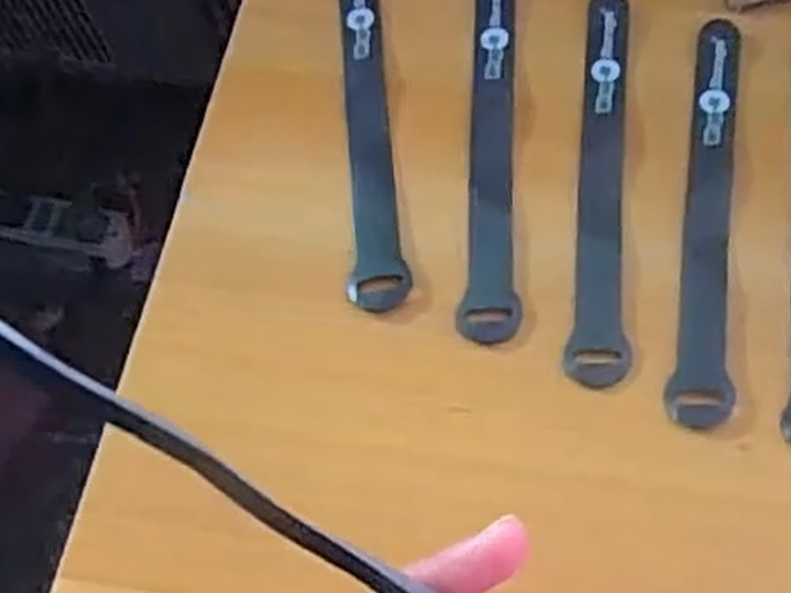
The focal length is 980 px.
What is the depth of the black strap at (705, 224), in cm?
42.6
